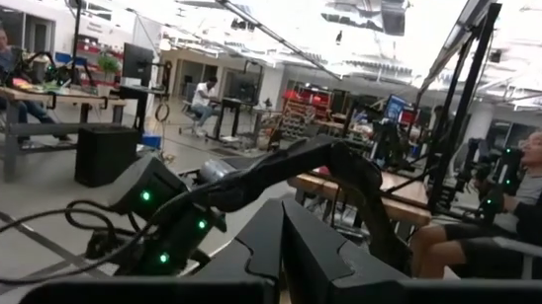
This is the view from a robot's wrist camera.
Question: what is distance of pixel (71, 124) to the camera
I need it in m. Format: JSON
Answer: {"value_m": 3.38}

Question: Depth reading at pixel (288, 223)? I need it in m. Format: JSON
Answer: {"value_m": 0.09}

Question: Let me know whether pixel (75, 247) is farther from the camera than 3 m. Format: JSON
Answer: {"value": false}

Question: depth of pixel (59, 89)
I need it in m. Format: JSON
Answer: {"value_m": 3.23}

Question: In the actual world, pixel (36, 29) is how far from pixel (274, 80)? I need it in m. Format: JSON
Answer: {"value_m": 3.95}

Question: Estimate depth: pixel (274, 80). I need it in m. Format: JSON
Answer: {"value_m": 5.91}

